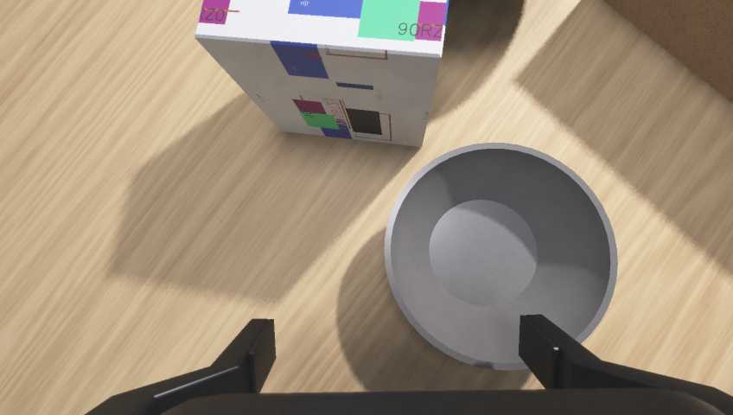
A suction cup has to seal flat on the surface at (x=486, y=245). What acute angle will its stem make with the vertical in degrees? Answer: Roughly 0 degrees.
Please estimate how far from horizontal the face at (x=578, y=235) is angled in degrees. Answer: Roughly 53 degrees.
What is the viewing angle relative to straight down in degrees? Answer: Roughly 10 degrees.
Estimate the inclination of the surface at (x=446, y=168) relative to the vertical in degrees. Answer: Roughly 30 degrees.
